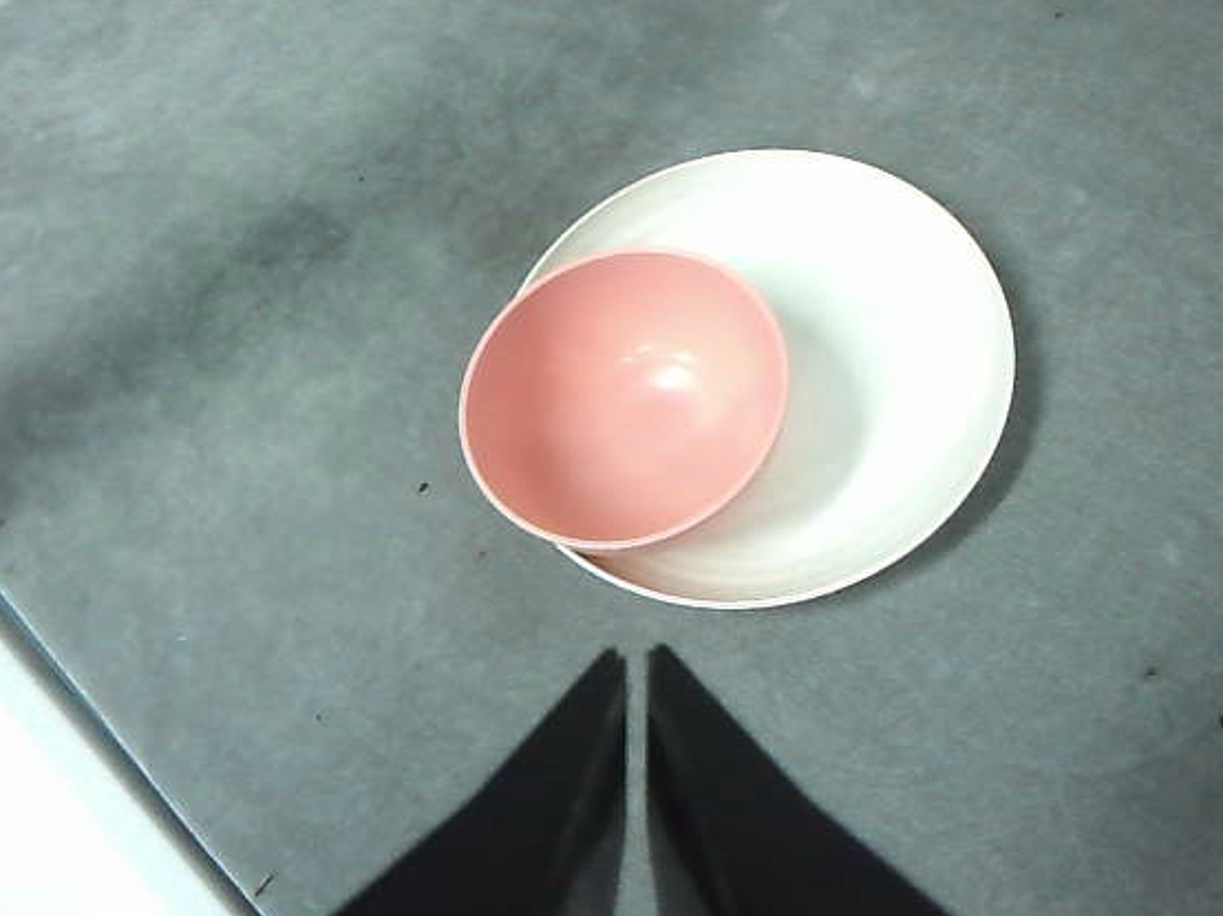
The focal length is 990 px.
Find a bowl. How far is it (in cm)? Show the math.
Location: (625, 389)
Edges: (623, 250), (623, 548)
Span in pixels = 548 - 250 = 298 px
Actual span: about 11.2 cm
Distance = focal length * actual span / span in pixels = 990 * 11.2 / 298 = 37.2 cm
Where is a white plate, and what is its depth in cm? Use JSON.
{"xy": [881, 290], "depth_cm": 40.2}
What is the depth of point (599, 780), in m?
0.091
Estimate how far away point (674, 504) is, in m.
0.381
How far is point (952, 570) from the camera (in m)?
0.354
